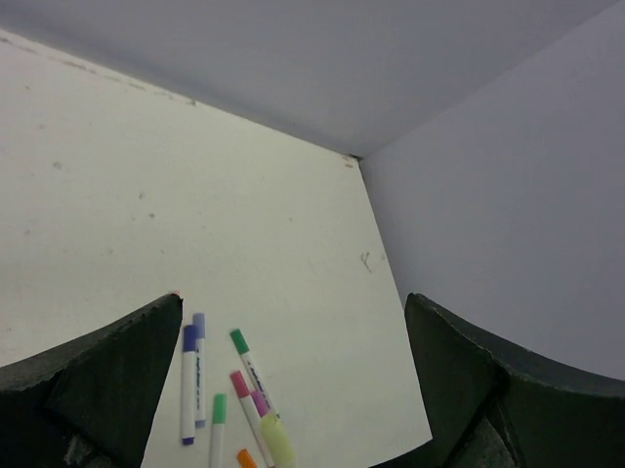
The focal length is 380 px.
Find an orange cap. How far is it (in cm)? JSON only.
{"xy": [244, 453], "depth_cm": 42.5}
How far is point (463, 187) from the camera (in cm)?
80.9
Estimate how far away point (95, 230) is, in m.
0.403
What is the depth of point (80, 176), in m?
0.413
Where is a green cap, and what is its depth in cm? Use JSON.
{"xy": [220, 399], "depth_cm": 42.9}
